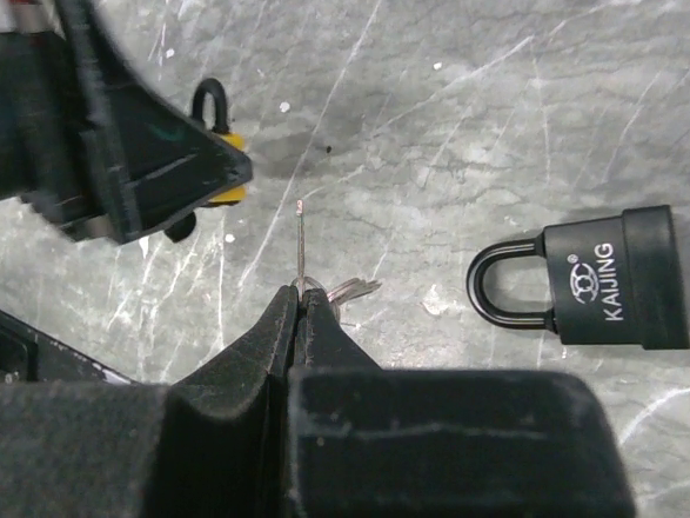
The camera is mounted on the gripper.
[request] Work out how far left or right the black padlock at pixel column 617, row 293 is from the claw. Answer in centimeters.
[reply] right: 12.3
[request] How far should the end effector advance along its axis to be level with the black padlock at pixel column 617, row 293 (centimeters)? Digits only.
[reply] 3.1
